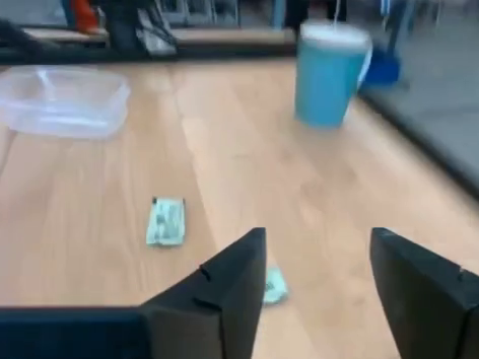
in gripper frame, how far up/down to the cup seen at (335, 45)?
up 74 millimetres
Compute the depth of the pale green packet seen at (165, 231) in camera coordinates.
about 299 millimetres
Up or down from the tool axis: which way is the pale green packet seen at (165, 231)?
down
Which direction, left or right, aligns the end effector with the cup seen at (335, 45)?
right
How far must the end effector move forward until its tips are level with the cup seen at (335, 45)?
about 339 millimetres
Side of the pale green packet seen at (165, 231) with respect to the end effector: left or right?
left
